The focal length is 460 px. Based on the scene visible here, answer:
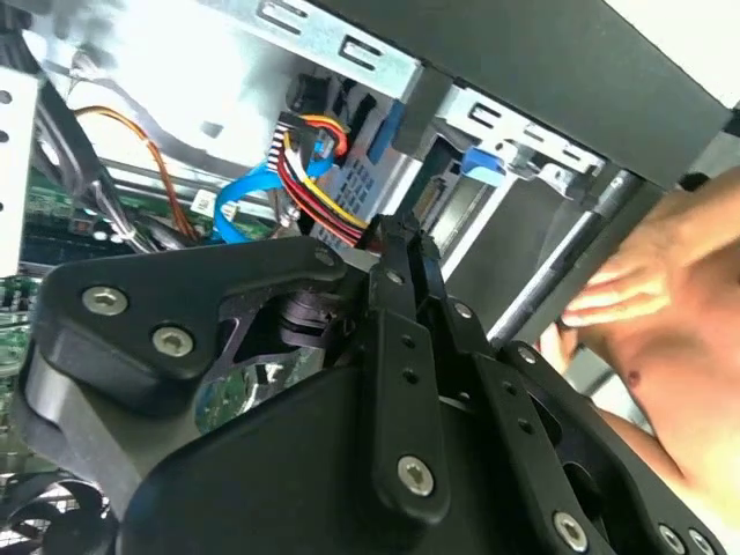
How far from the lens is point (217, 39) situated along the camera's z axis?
25.4 centimetres

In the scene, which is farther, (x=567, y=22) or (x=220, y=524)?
(x=567, y=22)

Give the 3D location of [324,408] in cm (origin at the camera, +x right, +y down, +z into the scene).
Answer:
(-0.7, 2.2, 7.5)

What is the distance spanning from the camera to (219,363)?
0.094 metres

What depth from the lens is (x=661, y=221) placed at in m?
0.501

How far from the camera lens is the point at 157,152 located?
0.842 ft

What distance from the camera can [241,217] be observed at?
1.057 ft

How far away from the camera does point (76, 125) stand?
14.7cm

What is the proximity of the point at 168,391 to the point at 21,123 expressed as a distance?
8.9 centimetres

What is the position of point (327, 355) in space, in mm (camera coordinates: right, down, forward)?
(-10, 20, 113)

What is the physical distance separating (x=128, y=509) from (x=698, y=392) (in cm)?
74.5

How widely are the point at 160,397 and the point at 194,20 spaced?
9.64 inches

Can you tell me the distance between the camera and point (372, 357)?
0.083 m

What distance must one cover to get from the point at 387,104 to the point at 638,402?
706 mm

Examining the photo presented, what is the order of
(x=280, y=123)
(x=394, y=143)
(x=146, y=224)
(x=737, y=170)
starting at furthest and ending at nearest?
(x=737, y=170) > (x=146, y=224) > (x=280, y=123) > (x=394, y=143)

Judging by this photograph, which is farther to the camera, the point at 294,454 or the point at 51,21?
the point at 51,21

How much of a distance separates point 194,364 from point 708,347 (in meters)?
0.747

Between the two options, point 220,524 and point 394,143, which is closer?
point 220,524

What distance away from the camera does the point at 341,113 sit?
236 mm

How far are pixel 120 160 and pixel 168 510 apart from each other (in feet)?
0.868

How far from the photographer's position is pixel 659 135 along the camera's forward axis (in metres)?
0.171

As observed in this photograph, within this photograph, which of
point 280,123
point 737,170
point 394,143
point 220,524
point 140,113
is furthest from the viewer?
point 737,170

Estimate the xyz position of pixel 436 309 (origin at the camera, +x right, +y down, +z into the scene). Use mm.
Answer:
(19, 9, 125)
